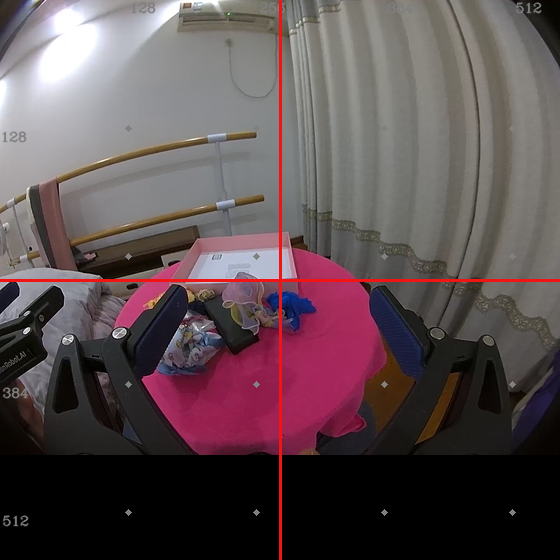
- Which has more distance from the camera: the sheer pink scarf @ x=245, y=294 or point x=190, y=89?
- point x=190, y=89
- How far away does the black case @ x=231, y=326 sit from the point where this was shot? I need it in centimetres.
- around 32.8 centimeters
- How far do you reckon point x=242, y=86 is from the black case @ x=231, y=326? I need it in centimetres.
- around 189.2 centimeters
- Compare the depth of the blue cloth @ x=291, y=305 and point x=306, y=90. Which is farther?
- point x=306, y=90
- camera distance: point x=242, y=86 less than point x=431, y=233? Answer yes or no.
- no
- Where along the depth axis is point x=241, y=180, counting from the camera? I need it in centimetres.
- around 184.3 centimeters
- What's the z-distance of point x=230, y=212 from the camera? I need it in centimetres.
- around 188.6 centimeters
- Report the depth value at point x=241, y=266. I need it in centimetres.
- around 55.2 centimeters
